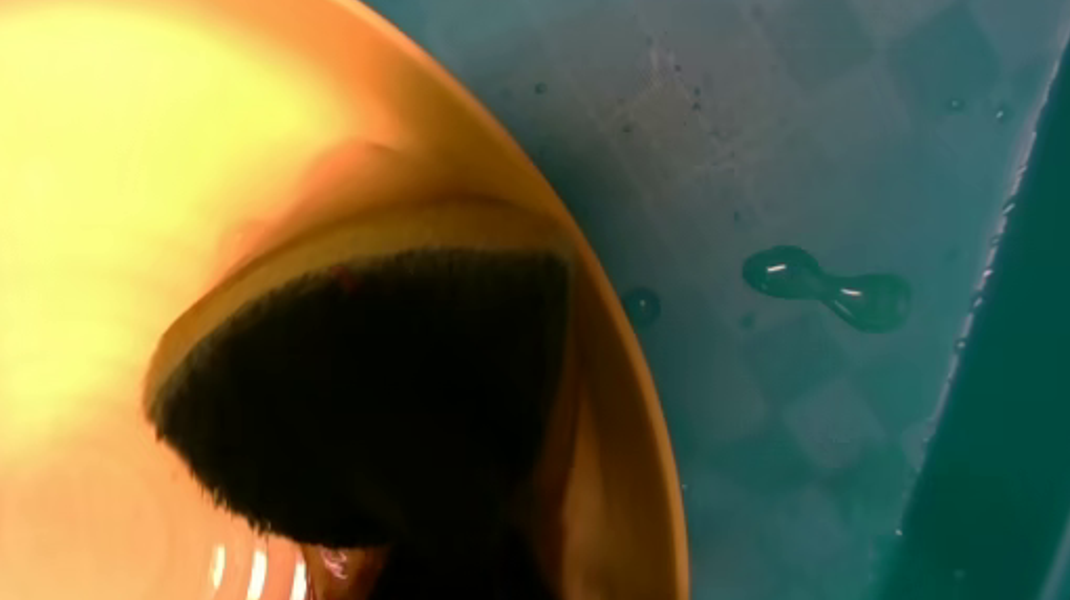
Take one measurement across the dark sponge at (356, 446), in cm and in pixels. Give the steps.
Actual size ~ 4.4 cm
Opposite edges: (352, 547), (365, 266)
Apparent size = sqrt((365 - 352)**2 + (547 - 266)**2) = 281 px
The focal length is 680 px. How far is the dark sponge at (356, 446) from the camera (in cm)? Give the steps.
Distance from the camera = focal length * actual size / apparent size = 680 * 4.4 / 281 = 10.6 cm
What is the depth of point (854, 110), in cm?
9.6
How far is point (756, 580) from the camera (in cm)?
10.8
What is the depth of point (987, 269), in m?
0.097
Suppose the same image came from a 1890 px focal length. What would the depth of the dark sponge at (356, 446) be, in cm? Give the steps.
Distance from the camera = focal length * actual size / apparent size = 1890 * 4.4 / 281 = 29.6 cm
